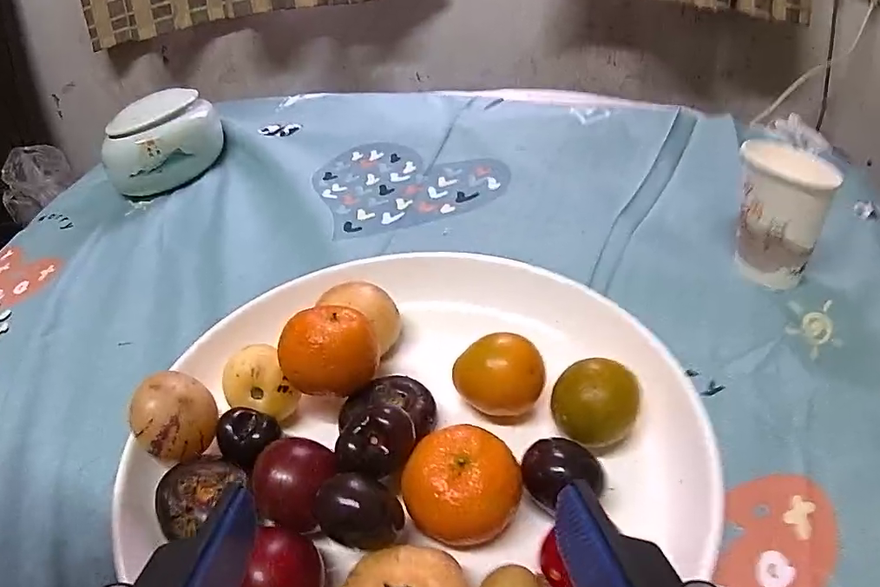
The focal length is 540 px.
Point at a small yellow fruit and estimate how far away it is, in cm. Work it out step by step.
Location: (254, 379)
Endpoints: (238, 351), (273, 417)
Size in the image = sqrt((273 - 238)^2 + (417 - 351)^2) = 75 px
Real size ≈ 3.5 cm
Distance from the camera = focal length * real size / size in the image = 540 * 3.5 / 75 = 25.2 cm
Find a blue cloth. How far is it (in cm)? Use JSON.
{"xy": [37, 431], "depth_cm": 27.5}
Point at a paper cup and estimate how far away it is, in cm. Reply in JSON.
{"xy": [790, 187], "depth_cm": 24.6}
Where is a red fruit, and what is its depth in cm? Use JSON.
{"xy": [284, 580], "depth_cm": 16.7}
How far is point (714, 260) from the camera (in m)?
0.320
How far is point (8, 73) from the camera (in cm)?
104.8
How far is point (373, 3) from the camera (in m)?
0.905
